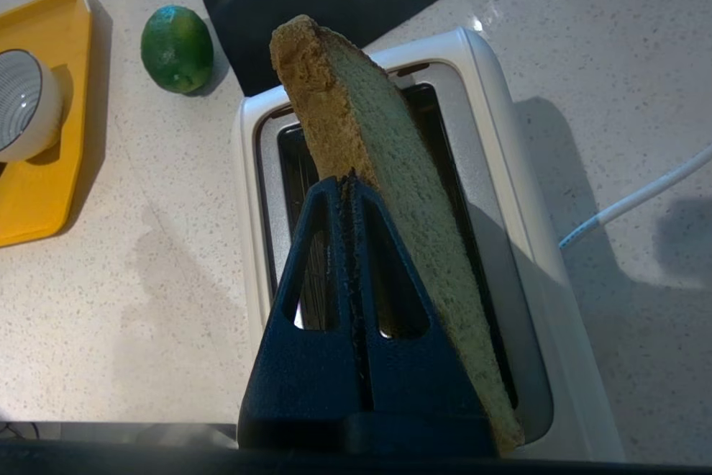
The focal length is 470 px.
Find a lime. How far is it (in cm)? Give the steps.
Position in the image: (175, 34)
Edges: (176, 6), (176, 92)
Size in the image = 92 - 6 = 86 px
True size ≈ 7.6 cm
Distance from the camera = focal length * true size / size in the image = 470 * 7.6 / 86 = 41.5 cm
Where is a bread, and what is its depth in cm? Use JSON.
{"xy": [363, 139], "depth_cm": 12.4}
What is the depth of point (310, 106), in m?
0.13
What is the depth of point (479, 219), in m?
0.17
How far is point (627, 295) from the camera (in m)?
0.29
